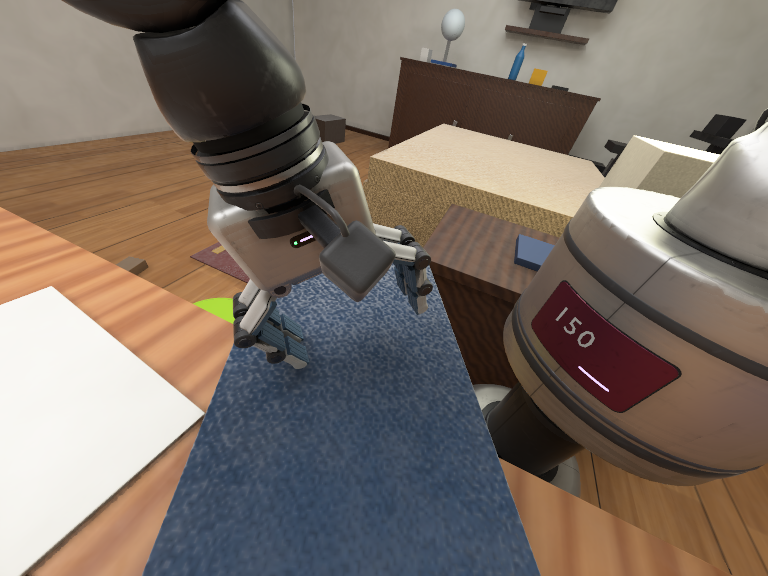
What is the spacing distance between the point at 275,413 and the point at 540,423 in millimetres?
504

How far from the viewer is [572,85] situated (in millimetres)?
3340

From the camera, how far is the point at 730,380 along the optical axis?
0.799 feet

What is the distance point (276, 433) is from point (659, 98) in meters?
4.910

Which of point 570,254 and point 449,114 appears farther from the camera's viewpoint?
point 449,114

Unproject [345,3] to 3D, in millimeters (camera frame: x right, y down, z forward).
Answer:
(-533, -3938, 3776)

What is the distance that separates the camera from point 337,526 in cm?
18.0

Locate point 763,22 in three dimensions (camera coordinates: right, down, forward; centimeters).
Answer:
(361.6, -253.0, 260.0)

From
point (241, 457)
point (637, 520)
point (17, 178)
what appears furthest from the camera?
point (17, 178)

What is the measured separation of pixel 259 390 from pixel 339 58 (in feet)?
17.600

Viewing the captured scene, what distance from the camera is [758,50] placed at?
2694 millimetres

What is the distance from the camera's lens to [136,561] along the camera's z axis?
0.208m

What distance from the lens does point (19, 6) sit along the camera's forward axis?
202.4cm

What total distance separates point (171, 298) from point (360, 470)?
0.376m

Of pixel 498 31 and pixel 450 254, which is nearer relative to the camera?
pixel 450 254

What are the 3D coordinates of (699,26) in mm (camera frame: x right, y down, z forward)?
(3182, -2638, 2752)

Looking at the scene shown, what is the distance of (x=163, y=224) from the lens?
180.0cm

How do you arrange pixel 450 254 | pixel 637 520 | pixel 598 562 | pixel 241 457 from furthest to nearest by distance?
pixel 637 520, pixel 450 254, pixel 598 562, pixel 241 457

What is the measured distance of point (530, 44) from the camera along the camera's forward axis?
3.290 meters

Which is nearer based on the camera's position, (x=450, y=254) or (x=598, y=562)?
(x=598, y=562)

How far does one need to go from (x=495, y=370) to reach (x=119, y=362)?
0.958 m

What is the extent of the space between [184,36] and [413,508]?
27.2 cm

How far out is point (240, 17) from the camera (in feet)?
0.300
